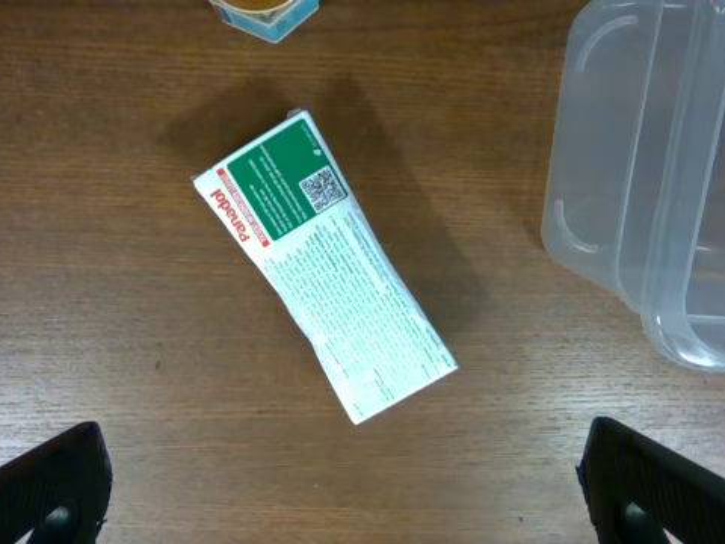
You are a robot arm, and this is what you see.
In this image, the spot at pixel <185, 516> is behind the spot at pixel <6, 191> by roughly 4.0cm.
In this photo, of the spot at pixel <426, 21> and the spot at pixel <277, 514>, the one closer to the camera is the spot at pixel <426, 21>.
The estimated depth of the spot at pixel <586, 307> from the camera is 23.7cm.
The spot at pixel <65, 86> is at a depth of 19.8cm.
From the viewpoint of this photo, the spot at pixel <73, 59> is 19.6cm away.
